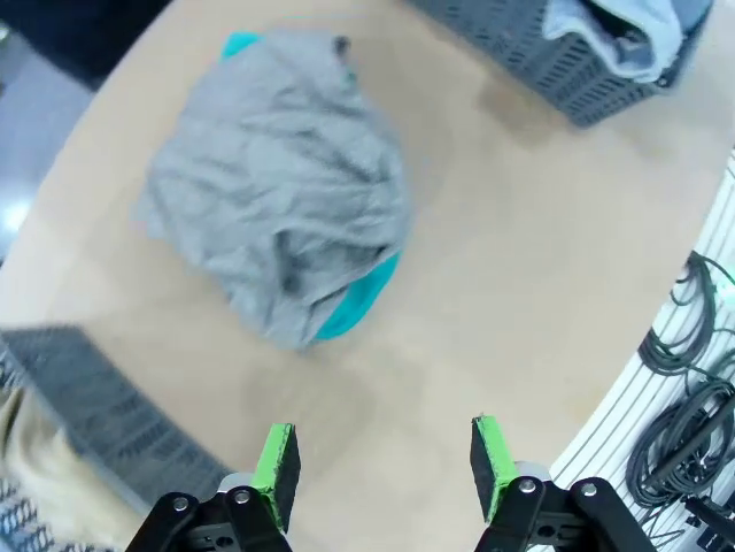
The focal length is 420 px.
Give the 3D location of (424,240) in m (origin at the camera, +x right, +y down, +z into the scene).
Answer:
(0.049, -0.030, 0.344)

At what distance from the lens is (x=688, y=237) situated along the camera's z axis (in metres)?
0.343

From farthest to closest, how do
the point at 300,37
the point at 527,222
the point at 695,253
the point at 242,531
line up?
the point at 695,253
the point at 527,222
the point at 300,37
the point at 242,531

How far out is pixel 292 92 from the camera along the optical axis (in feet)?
0.922

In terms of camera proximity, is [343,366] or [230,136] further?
[343,366]

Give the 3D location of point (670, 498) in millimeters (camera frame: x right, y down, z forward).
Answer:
(487, 354, 468)

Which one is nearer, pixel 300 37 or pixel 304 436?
pixel 300 37

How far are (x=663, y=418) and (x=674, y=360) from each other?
0.087 meters

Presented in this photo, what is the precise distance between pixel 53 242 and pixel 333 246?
30.8 cm

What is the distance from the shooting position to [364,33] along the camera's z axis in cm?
33.8

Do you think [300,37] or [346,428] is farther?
[346,428]

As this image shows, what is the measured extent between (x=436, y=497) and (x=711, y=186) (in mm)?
441

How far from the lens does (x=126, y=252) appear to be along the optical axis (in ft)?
1.137

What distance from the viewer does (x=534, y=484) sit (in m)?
0.088

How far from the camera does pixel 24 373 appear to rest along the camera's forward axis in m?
0.228

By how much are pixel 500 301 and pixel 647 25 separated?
24.8cm

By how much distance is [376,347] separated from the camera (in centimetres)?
34.8

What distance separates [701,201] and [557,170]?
189 millimetres

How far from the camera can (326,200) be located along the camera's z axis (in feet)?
0.923

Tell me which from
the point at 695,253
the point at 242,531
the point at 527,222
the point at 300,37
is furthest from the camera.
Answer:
the point at 695,253

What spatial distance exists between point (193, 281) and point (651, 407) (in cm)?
62.2

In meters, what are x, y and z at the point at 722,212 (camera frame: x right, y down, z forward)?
(0.565, -0.102, 0.478)

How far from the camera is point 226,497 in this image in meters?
0.091
